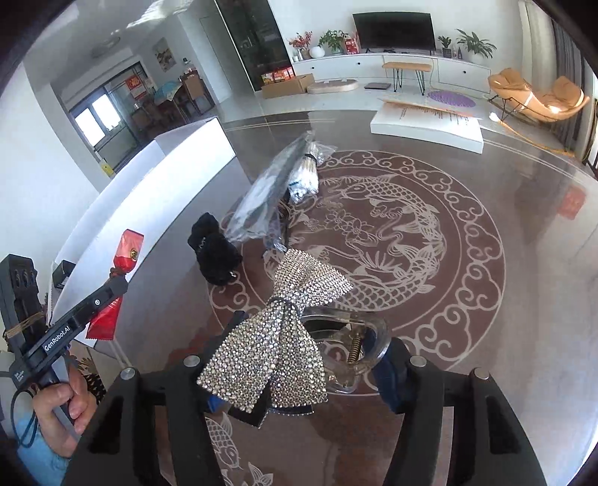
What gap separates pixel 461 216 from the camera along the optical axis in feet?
0.718

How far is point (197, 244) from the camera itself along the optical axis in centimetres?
25.3

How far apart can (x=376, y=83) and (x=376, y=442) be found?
289.3cm

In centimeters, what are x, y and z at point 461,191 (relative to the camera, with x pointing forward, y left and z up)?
(23.8, -20.6, 8.4)

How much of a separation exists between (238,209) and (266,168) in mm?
122

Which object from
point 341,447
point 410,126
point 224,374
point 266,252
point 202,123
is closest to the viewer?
point 224,374

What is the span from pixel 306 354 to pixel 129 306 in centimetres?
35.0

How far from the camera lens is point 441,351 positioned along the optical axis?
0.153 meters

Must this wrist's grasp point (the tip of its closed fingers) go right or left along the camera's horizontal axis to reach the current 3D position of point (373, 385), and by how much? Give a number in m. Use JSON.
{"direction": "right", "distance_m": 0.055}

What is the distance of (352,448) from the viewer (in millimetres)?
129

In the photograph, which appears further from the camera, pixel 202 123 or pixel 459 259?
pixel 202 123

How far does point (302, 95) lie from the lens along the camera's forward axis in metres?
2.291

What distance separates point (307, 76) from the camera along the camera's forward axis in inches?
87.28

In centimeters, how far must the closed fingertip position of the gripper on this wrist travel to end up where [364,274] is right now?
10.6

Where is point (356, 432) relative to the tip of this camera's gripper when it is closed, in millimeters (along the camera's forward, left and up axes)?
(8, -40, -100)

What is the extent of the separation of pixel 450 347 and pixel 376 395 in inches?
2.89

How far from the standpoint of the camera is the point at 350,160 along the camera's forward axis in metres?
0.329

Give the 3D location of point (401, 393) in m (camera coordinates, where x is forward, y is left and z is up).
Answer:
(0.064, -0.034, -0.047)

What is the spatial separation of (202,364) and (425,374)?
81mm

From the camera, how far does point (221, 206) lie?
0.349 meters

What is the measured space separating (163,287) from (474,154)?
0.526 metres

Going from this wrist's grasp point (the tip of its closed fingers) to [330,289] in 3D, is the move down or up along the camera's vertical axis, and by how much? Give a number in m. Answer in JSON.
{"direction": "up", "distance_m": 0.022}

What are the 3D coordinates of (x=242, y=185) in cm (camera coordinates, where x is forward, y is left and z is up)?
(36.9, 10.3, 12.1)

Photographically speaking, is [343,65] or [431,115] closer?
[431,115]

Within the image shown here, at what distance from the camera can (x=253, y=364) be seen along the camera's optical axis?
0.233 feet

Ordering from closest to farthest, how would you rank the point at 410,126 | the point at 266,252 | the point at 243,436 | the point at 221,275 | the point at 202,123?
the point at 243,436, the point at 221,275, the point at 266,252, the point at 410,126, the point at 202,123

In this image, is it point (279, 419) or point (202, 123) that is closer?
point (279, 419)
